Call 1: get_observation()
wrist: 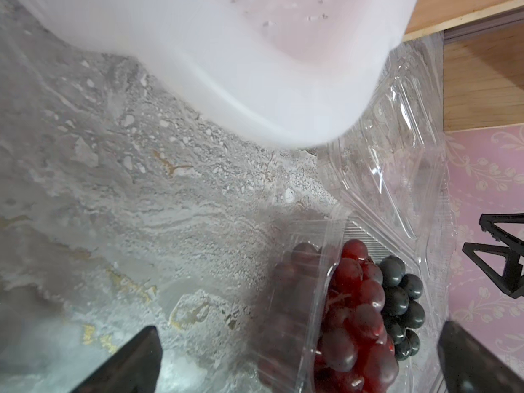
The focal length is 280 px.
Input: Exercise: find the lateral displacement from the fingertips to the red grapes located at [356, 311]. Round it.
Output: Right 0.03 m.
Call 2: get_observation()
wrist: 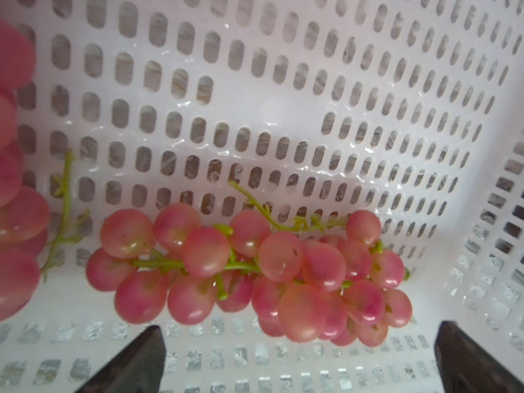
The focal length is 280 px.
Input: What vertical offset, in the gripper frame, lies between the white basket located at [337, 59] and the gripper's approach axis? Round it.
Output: Up 0.07 m.
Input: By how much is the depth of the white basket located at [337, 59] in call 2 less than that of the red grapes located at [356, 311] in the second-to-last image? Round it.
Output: 0.02 m.
